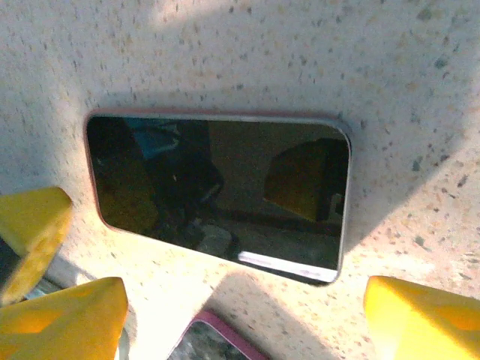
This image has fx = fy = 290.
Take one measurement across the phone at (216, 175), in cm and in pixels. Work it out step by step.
True size ≈ 7.7 cm
Edge pixels: (214, 255), (219, 113)
Apparent size = sqrt((219 - 214)^2 + (255 - 113)^2) = 142 px
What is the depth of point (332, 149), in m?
0.118
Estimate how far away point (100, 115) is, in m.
0.167
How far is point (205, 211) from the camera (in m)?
0.156
